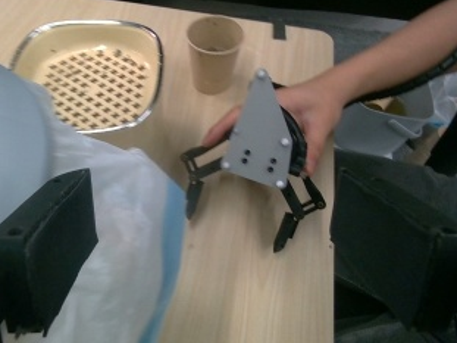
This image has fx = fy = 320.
- width of the cup at x=215, y=31 in scene: 5.9 centimeters.
- est. length of the cup at x=215, y=31: 9.8 centimeters.
- sensor-to-cream perforated basket at x=91, y=59 distance: 34.7 centimeters.
- Euclidean the cream perforated basket at x=91, y=59–the cup at x=215, y=31: 17.3 centimeters.
